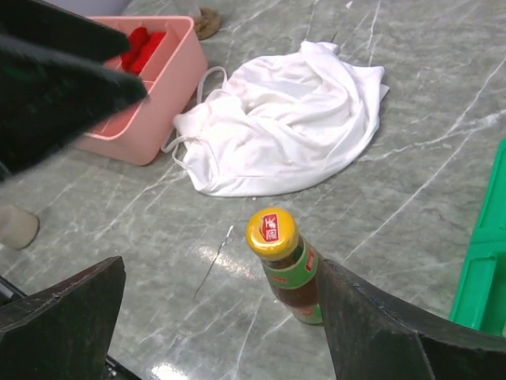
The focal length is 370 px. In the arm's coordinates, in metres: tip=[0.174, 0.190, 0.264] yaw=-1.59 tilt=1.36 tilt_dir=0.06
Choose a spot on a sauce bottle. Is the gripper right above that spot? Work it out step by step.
Sauce bottle: pixel (289, 258)
Going straight down, the gripper lands at: (321, 349)
Gap right in the image ≈ 0.010 m (measured in the arm's xy plane; from this camera angle, the point appears left of the landing spot)
Gap up in the image ≈ 0.034 m
Image right, in the arm's axes = (cos(yaw), sin(yaw)) = (cos(-1.59), sin(-1.59)) = (-0.019, -1.000)
Image up, in the arm's axes = (-sin(yaw), cos(yaw)) = (1.000, -0.019)
Move = gap right · image right + gap up · image up = 0.010 · (-0.019, -1.000) + 0.034 · (1.000, -0.019) = (0.034, -0.011) m
Goal = tip + move = (0.174, 0.190) + (0.034, -0.011) = (0.208, 0.179) m
Length of the move = √(0.034² + (-0.011)²) = 0.036 m
Lined up (within 0.02 m)? 0.036 ≥ 0.02, so no
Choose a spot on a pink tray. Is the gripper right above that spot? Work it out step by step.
Pink tray: pixel (132, 137)
Going straight down, the gripper lands at: (321, 349)
Gap right in the image ≈ -0.217 m
Gap up in the image ≈ 0.281 m
Image right, in the arm's axes = (cos(yaw), sin(yaw)) = (cos(-1.59), sin(-1.59)) = (-0.019, -1.000)
Image up, in the arm's axes = (-sin(yaw), cos(yaw)) = (1.000, -0.019)
Move = gap right · image right + gap up · image up = -0.217 · (-0.019, -1.000) + 0.281 · (1.000, -0.019) = (0.285, 0.212) m
Goal = tip + move = (0.174, 0.190) + (0.285, 0.212) = (0.459, 0.402) m
Length of the move = √(0.285² + 0.212²) = 0.355 m
Lined up (within 0.02 m)? 0.355 ≥ 0.02, so no
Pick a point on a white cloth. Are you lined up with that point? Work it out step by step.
White cloth: pixel (291, 118)
Going straight down, the gripper lands at: (321, 349)
Gap right in the image ≈ -0.004 m
Gap up in the image ≈ 0.283 m
Image right, in the arm's axes = (cos(yaw), sin(yaw)) = (cos(-1.59), sin(-1.59)) = (-0.019, -1.000)
Image up, in the arm's axes = (-sin(yaw), cos(yaw)) = (1.000, -0.019)
Move = gap right · image right + gap up · image up = -0.004 · (-0.019, -1.000) + 0.283 · (1.000, -0.019) = (0.283, -0.001) m
Goal = tip + move = (0.174, 0.190) + (0.283, -0.001) = (0.457, 0.189) m
Length of the move = √(0.283² + (-0.001)²) = 0.283 m
Lined up (within 0.02 m)? 0.283 ≥ 0.02, so no
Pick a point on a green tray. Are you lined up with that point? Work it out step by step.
Green tray: pixel (489, 289)
Going straight down, the gripper lands at: (321, 349)
Gap right in the image ≈ 0.148 m
Gap up in the image ≈ 0.034 m
Image right, in the arm's axes = (cos(yaw), sin(yaw)) = (cos(-1.59), sin(-1.59)) = (-0.019, -1.000)
Image up, in the arm's axes = (-sin(yaw), cos(yaw)) = (1.000, -0.019)
Move = gap right · image right + gap up · image up = 0.148 · (-0.019, -1.000) + 0.034 · (1.000, -0.019) = (0.031, -0.149) m
Goal = tip + move = (0.174, 0.190) + (0.031, -0.149) = (0.205, 0.041) m
Length of the move = √(0.031² + (-0.149)²) = 0.152 m
Lined up (within 0.02 m)? 0.152 ≥ 0.02, so no
